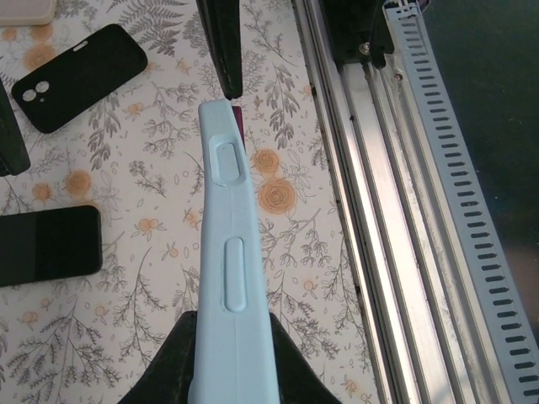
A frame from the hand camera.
Please tell me how long the black phone case @ (104, 61) is. I need it in cm. 15.2 cm.
Tell me the distance from the viewpoint to the black phone case @ (104, 61). I need it in cm. 42.9 cm.
How much distance separates the camera from the light blue case @ (236, 369) in cm? 6.0 cm.
Can you measure the light blue case @ (236, 369) to the black phone case @ (104, 61) in cm? 43.9 cm.
